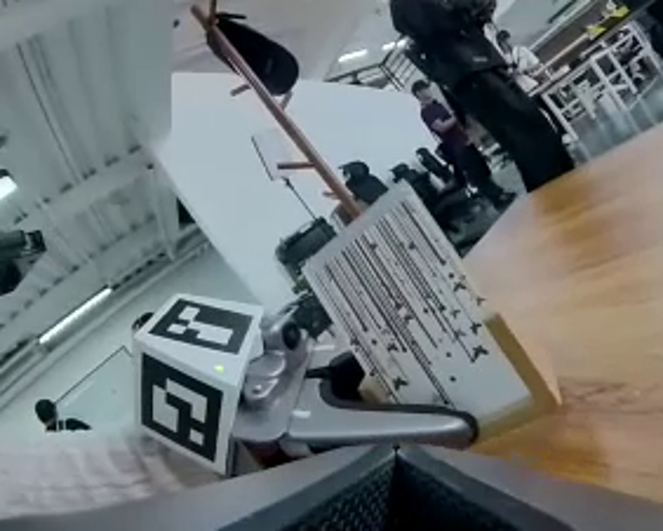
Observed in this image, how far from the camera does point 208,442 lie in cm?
17.8

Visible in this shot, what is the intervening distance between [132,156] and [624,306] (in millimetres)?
3768

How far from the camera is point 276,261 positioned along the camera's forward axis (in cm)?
315.9

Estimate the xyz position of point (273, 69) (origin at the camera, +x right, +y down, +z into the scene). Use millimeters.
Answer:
(-175, -547, 934)

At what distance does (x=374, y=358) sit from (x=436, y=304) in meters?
0.052

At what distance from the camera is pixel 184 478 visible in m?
0.204

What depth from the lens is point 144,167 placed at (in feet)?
10.509

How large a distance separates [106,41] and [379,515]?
9.056ft

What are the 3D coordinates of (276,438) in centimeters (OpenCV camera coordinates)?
(-3.0, 8.8, 17.4)

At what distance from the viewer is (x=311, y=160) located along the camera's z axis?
88.7 cm

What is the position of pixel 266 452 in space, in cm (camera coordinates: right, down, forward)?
(-3.7, 9.9, 18.0)

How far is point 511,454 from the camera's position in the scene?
7.46 inches

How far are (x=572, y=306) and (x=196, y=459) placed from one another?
0.314 meters

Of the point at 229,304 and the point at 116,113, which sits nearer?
the point at 229,304

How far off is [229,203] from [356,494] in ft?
10.491

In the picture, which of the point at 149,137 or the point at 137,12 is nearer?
the point at 137,12

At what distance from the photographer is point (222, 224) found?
9.911 feet

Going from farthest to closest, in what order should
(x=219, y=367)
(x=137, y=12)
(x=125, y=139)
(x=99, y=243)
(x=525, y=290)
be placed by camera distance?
1. (x=99, y=243)
2. (x=125, y=139)
3. (x=137, y=12)
4. (x=525, y=290)
5. (x=219, y=367)

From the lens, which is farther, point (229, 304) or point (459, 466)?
point (229, 304)

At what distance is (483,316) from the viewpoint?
6.69 inches

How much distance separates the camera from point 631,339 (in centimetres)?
18.5

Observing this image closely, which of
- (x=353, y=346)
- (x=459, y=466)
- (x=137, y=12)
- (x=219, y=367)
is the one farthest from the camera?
(x=137, y=12)

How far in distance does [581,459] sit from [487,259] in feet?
1.545
